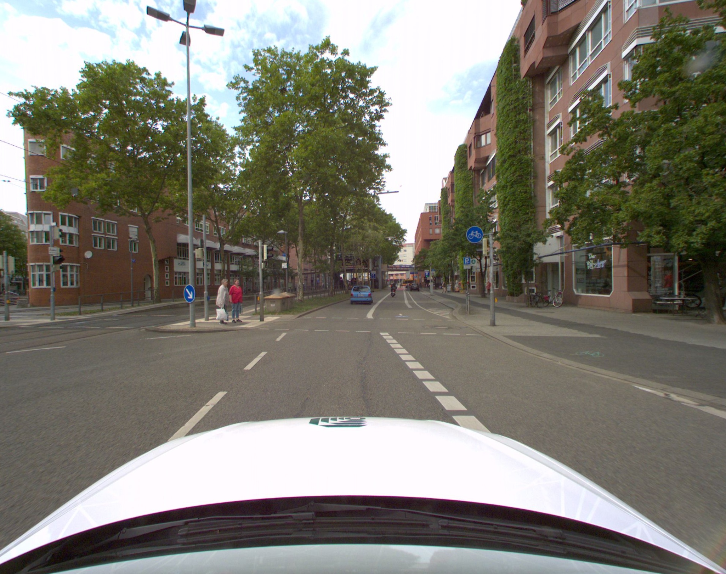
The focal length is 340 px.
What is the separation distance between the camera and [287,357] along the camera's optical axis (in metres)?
7.15

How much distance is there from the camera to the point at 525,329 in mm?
11844

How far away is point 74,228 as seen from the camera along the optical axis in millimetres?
32417

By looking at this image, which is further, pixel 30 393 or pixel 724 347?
pixel 724 347

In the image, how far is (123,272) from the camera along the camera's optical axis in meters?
38.2

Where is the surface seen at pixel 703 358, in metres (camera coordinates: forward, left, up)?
(7.32, -6.56, -1.38)

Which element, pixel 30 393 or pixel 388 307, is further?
pixel 388 307

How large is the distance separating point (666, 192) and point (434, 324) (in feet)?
28.3

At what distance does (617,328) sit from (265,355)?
1153cm

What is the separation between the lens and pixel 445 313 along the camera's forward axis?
1822 cm

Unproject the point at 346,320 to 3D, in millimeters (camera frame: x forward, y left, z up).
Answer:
(14194, 741, -1382)

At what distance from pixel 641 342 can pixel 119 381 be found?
1167cm

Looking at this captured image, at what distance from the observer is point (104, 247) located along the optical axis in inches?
1403

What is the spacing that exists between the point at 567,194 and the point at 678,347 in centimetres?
630

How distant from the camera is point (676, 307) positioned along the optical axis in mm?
16714

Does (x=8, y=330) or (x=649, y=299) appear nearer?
(x=8, y=330)

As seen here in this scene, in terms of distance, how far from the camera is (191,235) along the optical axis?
5173cm

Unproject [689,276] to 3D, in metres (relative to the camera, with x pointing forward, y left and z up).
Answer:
(18.54, -15.96, 0.52)

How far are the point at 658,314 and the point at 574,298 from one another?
6.08 meters

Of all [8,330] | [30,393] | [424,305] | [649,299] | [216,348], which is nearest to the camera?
[30,393]

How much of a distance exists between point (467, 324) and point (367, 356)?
7037 mm

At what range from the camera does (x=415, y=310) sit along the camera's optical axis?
19603mm

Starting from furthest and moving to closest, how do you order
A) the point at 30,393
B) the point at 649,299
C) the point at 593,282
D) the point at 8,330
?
the point at 593,282 → the point at 649,299 → the point at 8,330 → the point at 30,393
